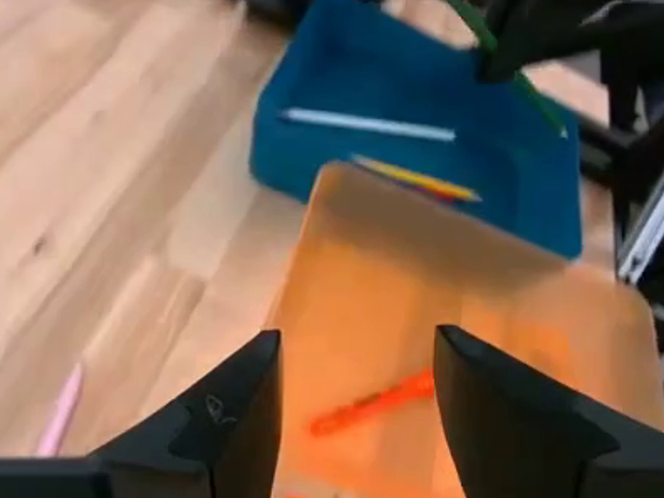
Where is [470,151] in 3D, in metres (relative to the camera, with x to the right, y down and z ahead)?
(0.130, -0.092, 0.521)

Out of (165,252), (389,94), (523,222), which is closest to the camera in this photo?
(165,252)

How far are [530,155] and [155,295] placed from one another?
0.372 m

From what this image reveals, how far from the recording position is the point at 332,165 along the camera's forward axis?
1.174 feet

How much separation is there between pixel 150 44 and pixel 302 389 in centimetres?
31.5

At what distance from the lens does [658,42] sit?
1.473ft

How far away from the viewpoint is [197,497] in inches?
2.03

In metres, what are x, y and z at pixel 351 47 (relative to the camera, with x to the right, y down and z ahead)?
(0.017, -0.187, 0.508)

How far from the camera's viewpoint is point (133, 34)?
17.76 inches

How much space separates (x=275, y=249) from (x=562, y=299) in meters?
0.228

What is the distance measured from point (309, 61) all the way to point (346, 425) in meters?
0.329

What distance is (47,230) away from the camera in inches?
13.04

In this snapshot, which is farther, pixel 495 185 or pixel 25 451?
pixel 495 185

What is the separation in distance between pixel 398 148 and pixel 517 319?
17.8 cm

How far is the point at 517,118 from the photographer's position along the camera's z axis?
20.81 inches

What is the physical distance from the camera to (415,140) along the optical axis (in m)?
0.502

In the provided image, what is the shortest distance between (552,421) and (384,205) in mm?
322

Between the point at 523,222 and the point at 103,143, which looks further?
the point at 523,222

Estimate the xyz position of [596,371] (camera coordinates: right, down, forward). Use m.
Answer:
(0.200, 0.093, 0.420)

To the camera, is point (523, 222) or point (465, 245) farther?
point (523, 222)

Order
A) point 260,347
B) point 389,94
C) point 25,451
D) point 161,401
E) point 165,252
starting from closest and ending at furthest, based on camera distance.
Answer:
point 260,347 → point 25,451 → point 161,401 → point 165,252 → point 389,94

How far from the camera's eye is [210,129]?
1.390ft

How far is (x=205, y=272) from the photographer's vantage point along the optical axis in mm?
355
